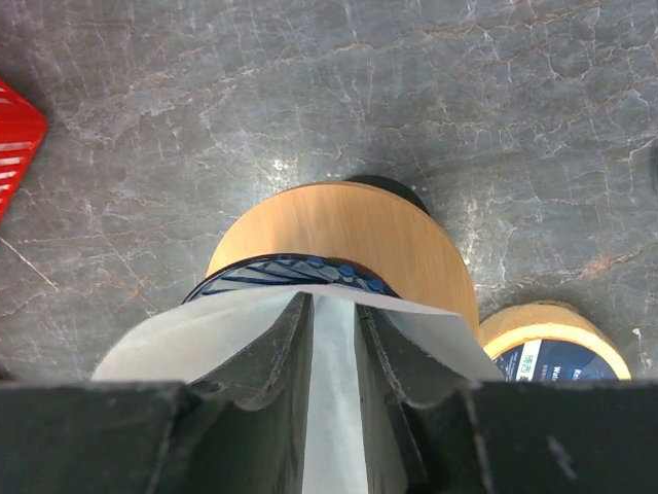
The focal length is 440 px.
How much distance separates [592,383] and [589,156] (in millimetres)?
293

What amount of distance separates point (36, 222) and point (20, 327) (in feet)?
0.370

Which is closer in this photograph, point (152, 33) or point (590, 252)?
point (590, 252)

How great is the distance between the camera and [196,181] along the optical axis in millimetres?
342

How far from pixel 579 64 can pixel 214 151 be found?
251mm

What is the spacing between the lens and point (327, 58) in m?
0.297

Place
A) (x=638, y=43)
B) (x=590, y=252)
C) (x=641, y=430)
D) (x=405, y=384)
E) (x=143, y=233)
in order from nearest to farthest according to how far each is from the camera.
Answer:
(x=641, y=430) → (x=405, y=384) → (x=638, y=43) → (x=590, y=252) → (x=143, y=233)

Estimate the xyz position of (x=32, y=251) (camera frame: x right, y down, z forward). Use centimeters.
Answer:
(-26.3, 0.4, 39.5)

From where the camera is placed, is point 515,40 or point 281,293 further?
point 515,40

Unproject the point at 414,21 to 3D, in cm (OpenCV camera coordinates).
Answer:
(5.5, -14.3, 27.9)

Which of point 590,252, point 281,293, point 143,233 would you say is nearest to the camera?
point 281,293

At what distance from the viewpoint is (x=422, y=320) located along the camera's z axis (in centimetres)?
11.8

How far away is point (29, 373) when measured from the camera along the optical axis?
438mm

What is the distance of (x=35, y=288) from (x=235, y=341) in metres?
0.372

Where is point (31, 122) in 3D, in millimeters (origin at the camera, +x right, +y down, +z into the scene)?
(-219, -91, 328)

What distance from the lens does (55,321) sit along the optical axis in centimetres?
41.2

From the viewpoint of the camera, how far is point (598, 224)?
28.8 centimetres

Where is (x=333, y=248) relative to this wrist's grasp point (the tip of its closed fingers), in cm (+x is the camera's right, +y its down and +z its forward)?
(0.1, -1.7, 3.0)

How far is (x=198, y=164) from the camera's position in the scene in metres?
0.338

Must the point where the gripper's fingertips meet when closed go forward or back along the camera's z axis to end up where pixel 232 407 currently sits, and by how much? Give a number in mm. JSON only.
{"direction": "back", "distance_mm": 106}

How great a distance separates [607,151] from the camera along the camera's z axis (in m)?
0.276

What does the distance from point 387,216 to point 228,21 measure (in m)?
0.215

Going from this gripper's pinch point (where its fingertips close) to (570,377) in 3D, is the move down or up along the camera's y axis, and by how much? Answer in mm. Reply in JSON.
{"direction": "down", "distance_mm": 66}

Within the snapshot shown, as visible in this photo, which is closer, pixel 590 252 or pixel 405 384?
pixel 405 384

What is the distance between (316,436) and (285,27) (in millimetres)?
265

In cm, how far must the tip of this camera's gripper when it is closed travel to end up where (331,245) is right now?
3.5

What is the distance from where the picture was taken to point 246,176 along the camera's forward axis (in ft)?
1.090
